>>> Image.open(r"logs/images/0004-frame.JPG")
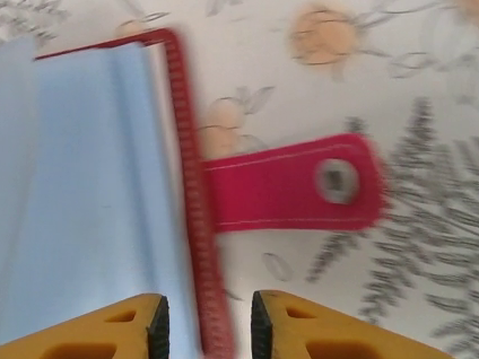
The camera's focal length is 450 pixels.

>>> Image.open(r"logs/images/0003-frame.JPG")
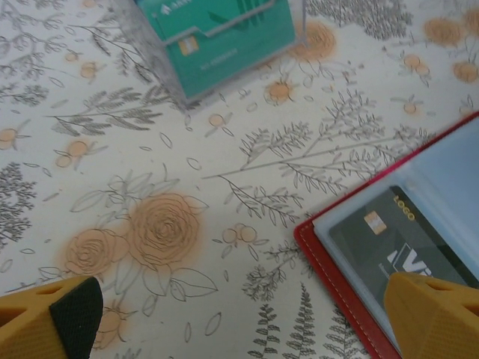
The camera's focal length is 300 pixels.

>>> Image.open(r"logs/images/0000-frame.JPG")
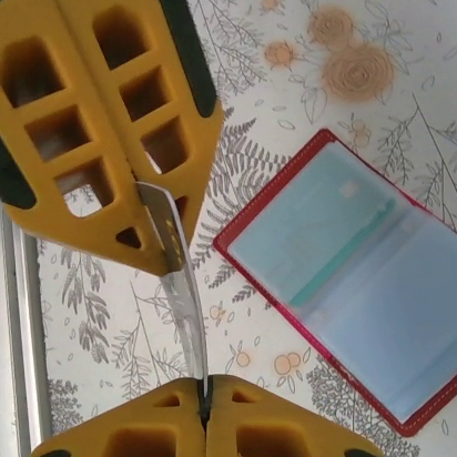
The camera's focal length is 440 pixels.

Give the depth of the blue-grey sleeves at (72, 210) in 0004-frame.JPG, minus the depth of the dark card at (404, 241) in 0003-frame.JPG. -26 mm
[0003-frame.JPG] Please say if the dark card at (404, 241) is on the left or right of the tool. Right
